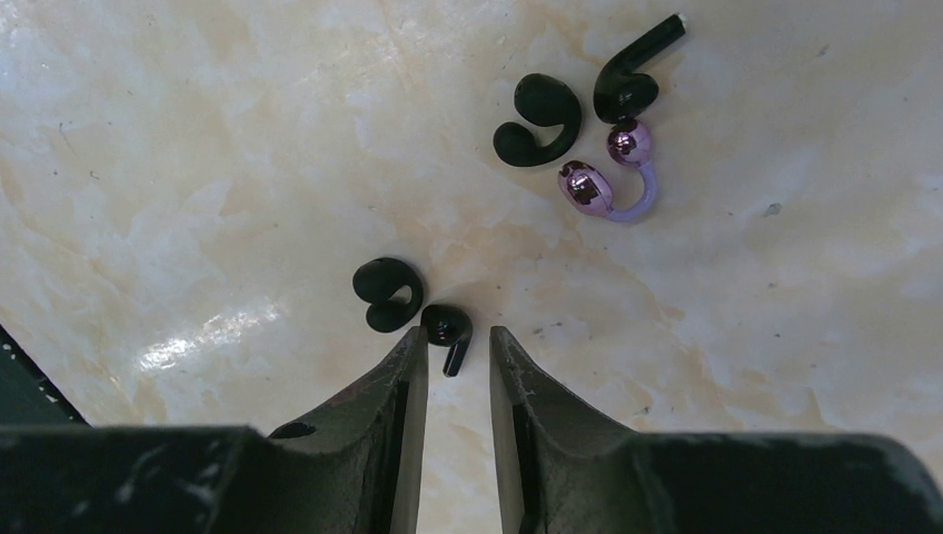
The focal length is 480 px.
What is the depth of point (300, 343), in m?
0.191
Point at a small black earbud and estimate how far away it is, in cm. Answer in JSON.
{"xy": [545, 99], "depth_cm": 13.1}
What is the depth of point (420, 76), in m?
0.144
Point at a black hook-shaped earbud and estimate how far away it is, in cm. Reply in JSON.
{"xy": [446, 322], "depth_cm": 17.0}
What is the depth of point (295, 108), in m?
0.153
